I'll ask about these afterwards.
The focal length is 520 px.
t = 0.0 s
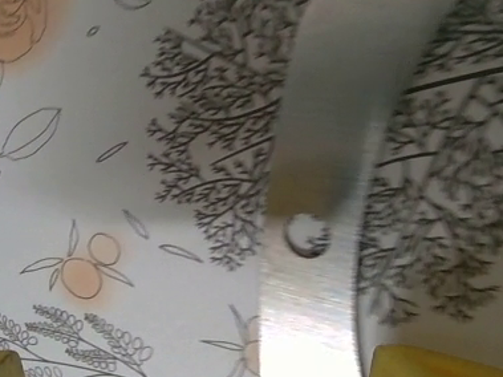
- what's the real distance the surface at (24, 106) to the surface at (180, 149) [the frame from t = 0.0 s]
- 41 millimeters
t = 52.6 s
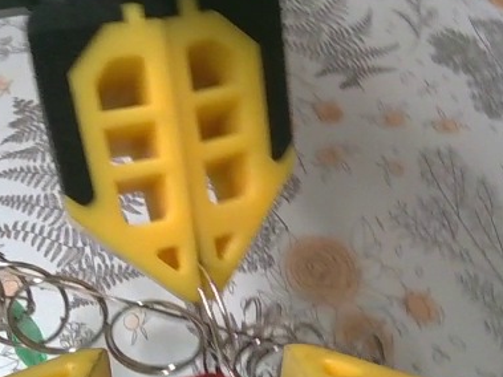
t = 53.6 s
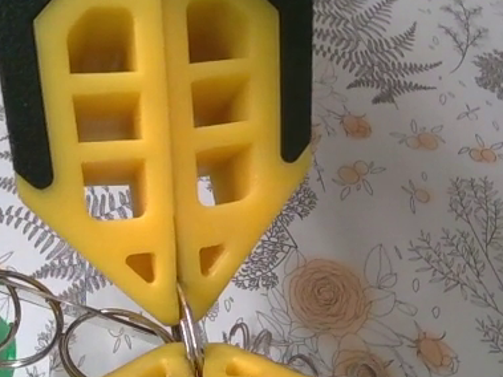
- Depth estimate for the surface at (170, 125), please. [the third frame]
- 84 millimeters
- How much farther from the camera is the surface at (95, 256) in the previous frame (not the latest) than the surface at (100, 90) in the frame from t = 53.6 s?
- 196 millimeters
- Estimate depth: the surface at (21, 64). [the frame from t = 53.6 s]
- 75 millimeters
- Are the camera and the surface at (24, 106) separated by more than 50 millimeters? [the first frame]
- yep
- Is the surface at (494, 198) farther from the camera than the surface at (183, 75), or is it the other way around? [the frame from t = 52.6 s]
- the surface at (494, 198)
